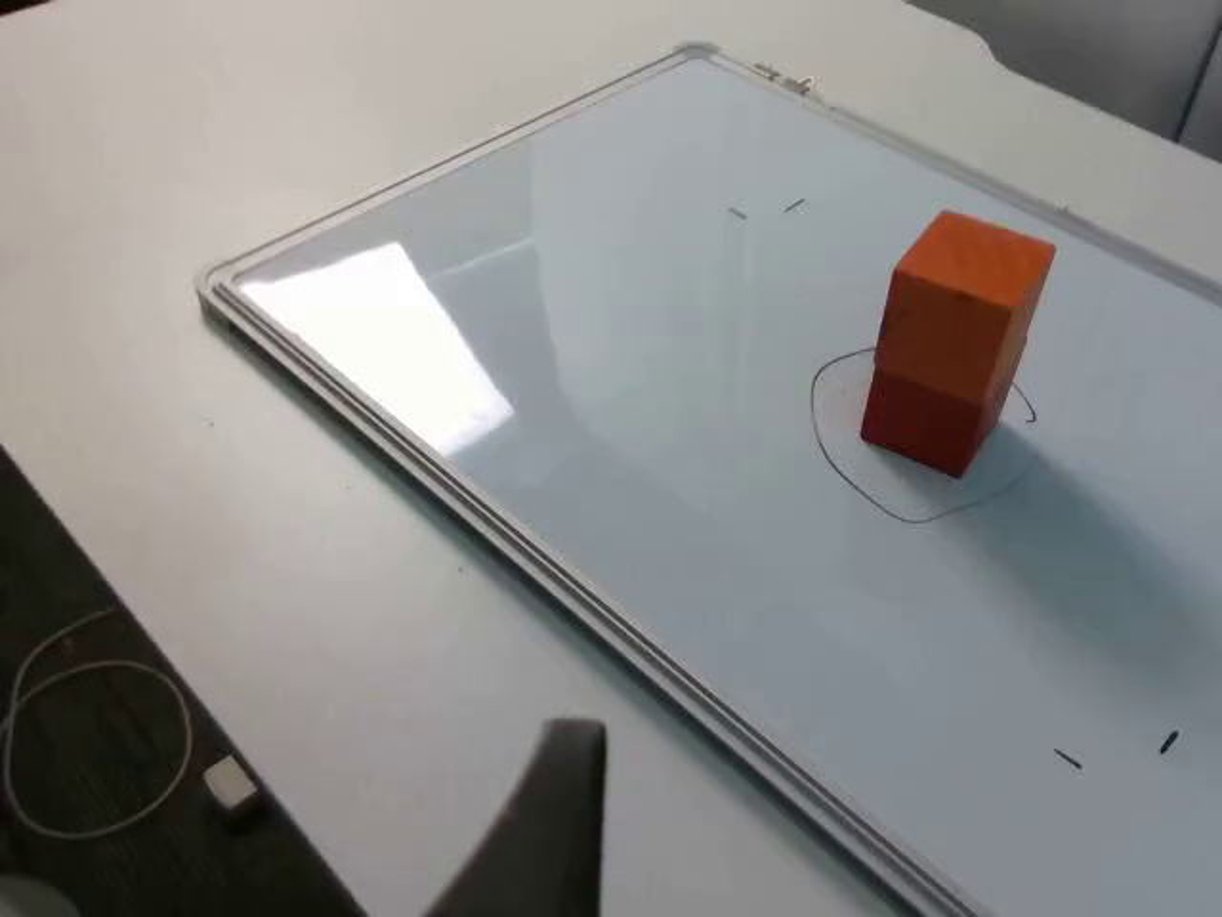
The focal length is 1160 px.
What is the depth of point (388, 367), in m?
0.58
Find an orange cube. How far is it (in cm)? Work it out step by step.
Pixel: (969, 277)
Edges: (910, 456), (987, 224)
Apparent size = sqrt((987 - 910)**2 + (456 - 224)**2) = 244 px
True size ~ 10.7 cm
Distance from the camera = focal length * true size / apparent size = 1160 * 10.7 / 244 = 50.9 cm
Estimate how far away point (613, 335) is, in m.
0.60
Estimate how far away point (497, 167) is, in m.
0.71
